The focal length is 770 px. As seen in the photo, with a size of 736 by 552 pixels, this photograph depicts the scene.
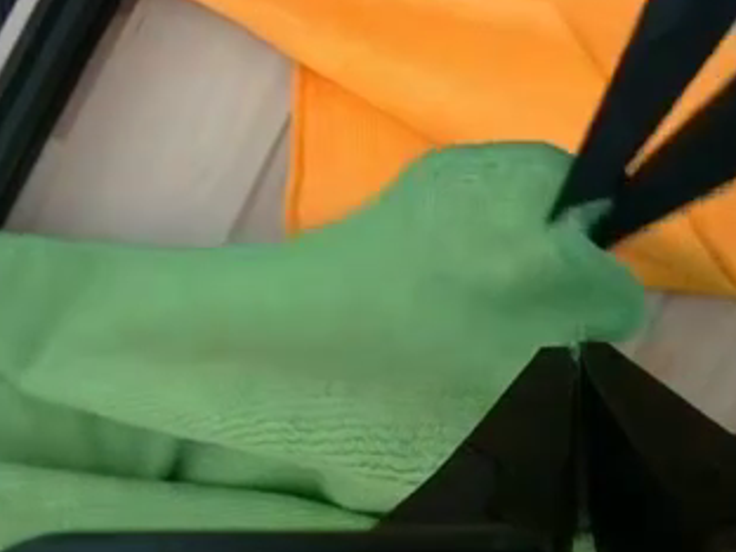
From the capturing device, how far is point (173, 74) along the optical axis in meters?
0.348

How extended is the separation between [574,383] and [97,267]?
0.833 ft

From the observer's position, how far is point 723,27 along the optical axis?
0.101 metres

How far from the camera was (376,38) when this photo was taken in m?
0.311

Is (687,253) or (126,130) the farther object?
(126,130)

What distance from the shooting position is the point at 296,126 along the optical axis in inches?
12.48

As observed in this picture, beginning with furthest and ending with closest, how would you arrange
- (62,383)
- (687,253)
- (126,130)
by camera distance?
(126,130) → (62,383) → (687,253)

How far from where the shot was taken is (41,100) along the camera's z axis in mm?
350

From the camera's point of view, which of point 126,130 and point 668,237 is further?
point 126,130

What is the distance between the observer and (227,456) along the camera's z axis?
0.319 meters

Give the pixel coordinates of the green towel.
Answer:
(494, 345)

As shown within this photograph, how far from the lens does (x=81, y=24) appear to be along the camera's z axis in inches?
13.66

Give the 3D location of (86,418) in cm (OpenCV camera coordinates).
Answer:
(-11.0, 5.7, 33.1)

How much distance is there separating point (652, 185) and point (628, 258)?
0.172 metres

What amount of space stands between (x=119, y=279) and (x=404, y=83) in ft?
0.431

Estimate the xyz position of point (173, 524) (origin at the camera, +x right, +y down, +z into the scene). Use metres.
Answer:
(-0.072, 0.094, 0.309)

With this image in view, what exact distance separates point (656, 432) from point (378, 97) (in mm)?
254

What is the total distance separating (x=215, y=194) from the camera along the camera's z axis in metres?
0.340
